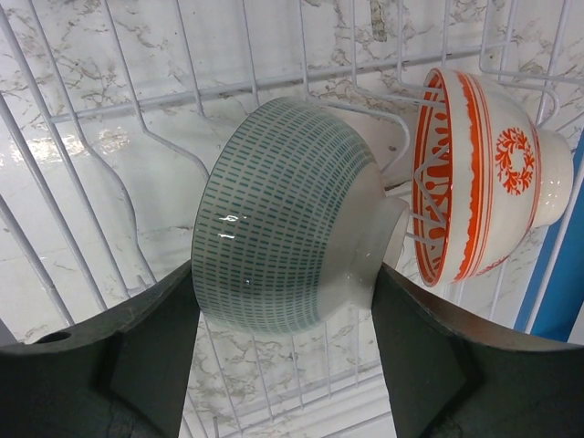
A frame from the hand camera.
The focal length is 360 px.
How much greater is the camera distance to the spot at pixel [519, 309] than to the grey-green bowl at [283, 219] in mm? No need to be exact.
296
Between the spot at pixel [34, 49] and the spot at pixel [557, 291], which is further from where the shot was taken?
spot at pixel [557, 291]
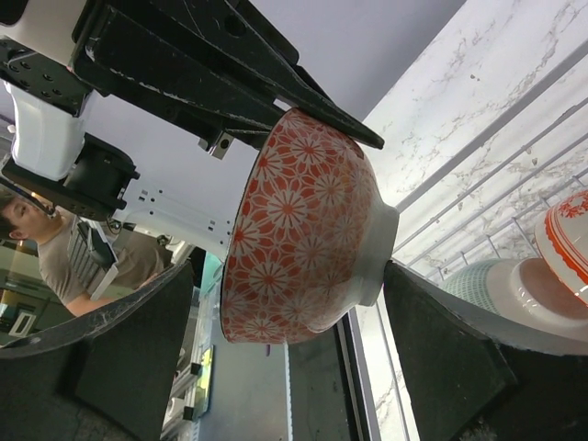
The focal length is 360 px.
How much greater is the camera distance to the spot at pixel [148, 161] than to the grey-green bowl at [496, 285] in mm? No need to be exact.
608
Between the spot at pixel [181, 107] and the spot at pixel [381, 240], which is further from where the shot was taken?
spot at pixel [181, 107]
